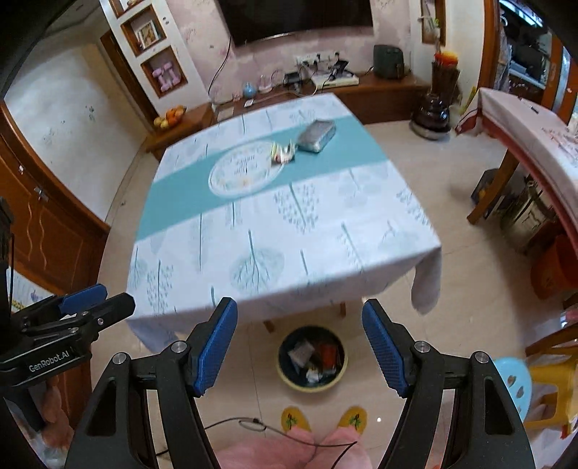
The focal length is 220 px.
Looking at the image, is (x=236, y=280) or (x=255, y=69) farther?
(x=255, y=69)

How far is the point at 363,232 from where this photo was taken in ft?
1.24

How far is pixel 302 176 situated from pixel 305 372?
713mm

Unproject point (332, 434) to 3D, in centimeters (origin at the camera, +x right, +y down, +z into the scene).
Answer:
(13.7, 72.2, 62.9)

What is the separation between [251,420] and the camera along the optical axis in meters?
0.80

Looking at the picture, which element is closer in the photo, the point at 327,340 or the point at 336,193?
the point at 336,193

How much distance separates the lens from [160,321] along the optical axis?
41.1 cm

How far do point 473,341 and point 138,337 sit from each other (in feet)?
4.25

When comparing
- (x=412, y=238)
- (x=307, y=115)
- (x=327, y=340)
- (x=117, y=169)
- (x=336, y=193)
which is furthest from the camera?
(x=117, y=169)

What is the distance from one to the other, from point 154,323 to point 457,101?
2599 mm

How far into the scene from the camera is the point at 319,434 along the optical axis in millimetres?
712

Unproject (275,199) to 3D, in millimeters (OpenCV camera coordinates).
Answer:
(-45, -101, 452)

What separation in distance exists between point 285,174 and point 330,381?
69.6 centimetres

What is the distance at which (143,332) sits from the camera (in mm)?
442

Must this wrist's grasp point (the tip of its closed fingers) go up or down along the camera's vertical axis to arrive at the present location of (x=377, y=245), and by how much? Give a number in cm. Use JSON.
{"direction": "up", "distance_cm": 4.1}

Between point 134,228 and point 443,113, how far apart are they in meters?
2.74

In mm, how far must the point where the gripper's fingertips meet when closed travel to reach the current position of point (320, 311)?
901

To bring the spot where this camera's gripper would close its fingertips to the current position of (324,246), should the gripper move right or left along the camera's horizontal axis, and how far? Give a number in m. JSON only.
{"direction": "right", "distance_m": 0.047}

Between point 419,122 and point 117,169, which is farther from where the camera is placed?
point 117,169

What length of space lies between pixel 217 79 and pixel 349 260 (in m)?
1.88

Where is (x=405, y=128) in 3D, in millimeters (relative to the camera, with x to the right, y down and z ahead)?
(898, -990, 1487)

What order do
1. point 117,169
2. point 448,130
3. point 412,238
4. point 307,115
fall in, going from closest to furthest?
point 412,238 → point 307,115 → point 448,130 → point 117,169

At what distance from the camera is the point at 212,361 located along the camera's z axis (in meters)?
0.08

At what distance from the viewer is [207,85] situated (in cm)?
138.3

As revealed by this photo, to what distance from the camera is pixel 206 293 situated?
1.264ft

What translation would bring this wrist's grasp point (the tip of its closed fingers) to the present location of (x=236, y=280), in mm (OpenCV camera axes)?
(-109, 22, 255)

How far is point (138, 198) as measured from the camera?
1.80 m
